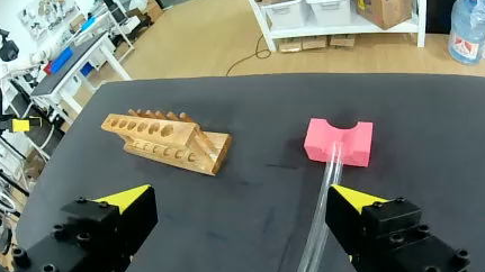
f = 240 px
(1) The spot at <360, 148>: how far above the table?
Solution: Its height is 0.040m.
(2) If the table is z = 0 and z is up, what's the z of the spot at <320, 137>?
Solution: It's 0.038m up.
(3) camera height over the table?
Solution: The camera is at 0.279m.
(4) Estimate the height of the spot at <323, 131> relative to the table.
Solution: It's 0.039m up.
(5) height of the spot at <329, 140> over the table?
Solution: Its height is 0.032m.
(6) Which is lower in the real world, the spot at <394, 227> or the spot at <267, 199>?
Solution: The spot at <267, 199> is lower.
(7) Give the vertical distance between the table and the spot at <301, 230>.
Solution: It's 0.000m up.
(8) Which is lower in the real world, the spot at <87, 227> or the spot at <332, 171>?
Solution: It's the spot at <332, 171>.
